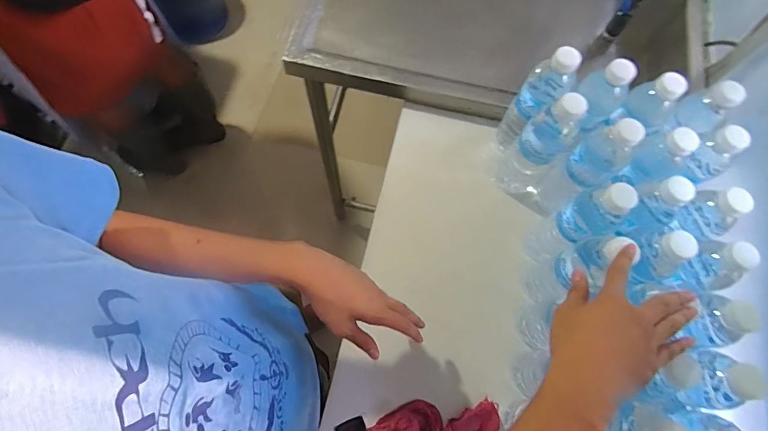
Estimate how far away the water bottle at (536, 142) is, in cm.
58.5
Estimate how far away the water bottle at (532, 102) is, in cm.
59.3
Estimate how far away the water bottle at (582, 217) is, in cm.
54.2
